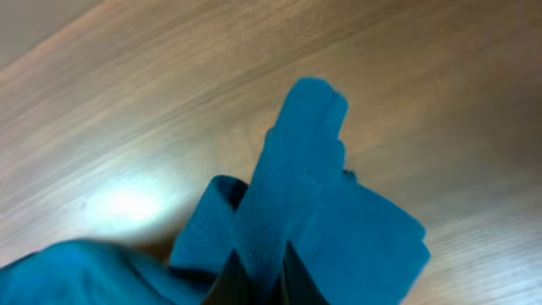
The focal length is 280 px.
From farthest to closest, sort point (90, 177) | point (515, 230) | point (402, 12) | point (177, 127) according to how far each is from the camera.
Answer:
point (90, 177)
point (177, 127)
point (402, 12)
point (515, 230)

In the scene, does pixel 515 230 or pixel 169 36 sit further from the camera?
pixel 169 36

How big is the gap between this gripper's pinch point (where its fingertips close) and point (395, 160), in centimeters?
27.6

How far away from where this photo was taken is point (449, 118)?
0.315 m

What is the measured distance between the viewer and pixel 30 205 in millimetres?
443

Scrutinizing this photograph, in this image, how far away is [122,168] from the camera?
1.336 ft

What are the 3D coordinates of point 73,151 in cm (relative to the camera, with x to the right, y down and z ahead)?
(-30.8, 0.0, 42.9)

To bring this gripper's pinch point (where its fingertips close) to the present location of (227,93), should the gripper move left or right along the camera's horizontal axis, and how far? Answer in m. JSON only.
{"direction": "left", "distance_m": 0.056}

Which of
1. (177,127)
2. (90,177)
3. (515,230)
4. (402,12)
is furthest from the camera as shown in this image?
(90,177)

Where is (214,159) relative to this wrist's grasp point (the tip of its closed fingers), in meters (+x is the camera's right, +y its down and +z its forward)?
(-0.073, -0.024, 0.280)

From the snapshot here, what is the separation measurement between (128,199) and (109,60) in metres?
0.217

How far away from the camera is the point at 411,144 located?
32.2 centimetres

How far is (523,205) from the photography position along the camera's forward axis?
295 mm

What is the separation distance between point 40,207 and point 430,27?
62.0 cm

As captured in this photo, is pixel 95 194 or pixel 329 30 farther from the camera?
pixel 95 194

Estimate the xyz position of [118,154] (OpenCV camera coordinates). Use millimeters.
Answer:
(-224, 5, 410)

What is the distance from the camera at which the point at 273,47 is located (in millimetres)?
366

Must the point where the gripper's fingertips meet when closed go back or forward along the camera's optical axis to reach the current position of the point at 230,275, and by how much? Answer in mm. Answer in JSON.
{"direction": "back", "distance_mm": 28}

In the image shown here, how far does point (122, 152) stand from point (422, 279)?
43.2 cm

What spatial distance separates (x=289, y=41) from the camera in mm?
362

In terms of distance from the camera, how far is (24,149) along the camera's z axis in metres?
0.451

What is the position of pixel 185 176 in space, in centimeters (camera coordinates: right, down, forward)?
(-11.6, 3.5, 38.3)

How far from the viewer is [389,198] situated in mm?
324

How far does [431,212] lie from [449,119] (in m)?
0.109

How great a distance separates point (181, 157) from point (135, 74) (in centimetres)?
14.7

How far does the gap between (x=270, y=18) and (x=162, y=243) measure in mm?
346
